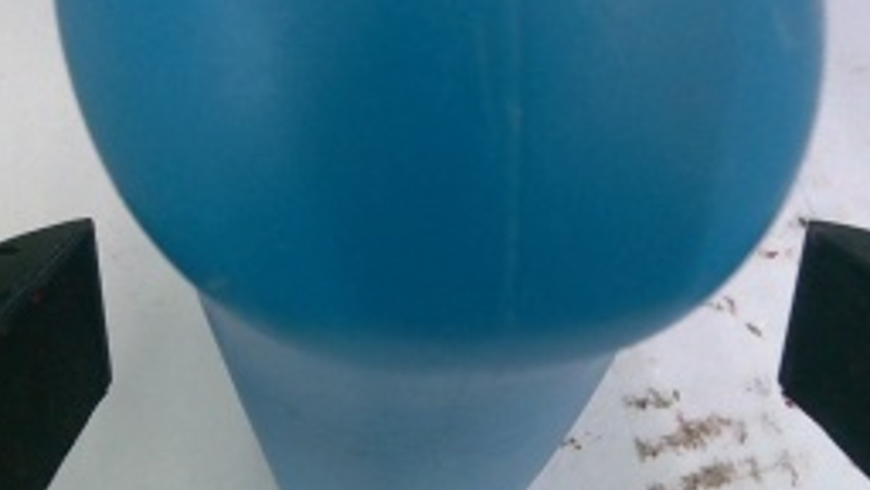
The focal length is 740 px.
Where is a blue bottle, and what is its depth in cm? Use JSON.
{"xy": [440, 11], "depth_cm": 3.4}
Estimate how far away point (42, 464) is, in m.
0.08
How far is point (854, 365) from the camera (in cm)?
8.3
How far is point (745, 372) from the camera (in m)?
0.20
